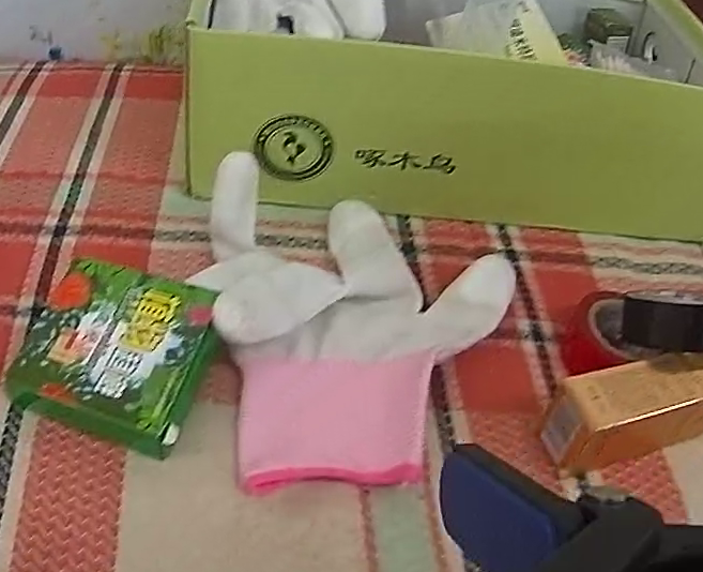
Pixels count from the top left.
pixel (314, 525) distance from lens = 9.9in
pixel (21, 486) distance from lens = 9.5in
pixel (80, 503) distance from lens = 9.5in
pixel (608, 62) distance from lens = 15.8in
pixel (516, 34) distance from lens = 16.1in
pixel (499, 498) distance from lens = 4.8in
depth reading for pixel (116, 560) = 9.0in
